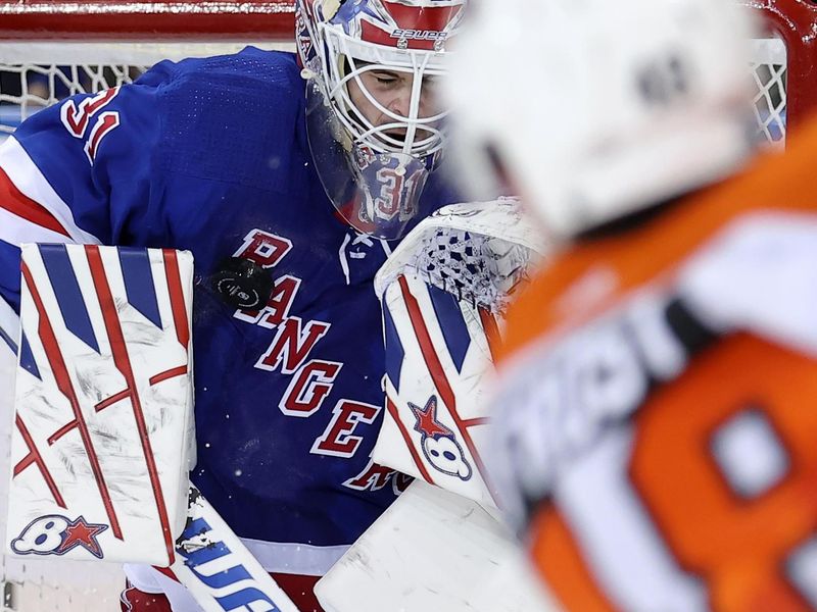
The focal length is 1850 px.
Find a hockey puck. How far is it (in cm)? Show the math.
Pixel: (242, 284)
Edge pixels: (213, 273), (271, 293)
Size in pixels = sqrt((271 - 213)^2 + (293 - 273)^2) = 61 px
True size ≈ 7.2 cm
Distance from the camera = focal length * true size / size in pixels = 1850 * 7.2 / 61 = 218.4 cm
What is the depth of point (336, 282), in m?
2.227
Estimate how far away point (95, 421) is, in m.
2.186
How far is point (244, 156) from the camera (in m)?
2.161
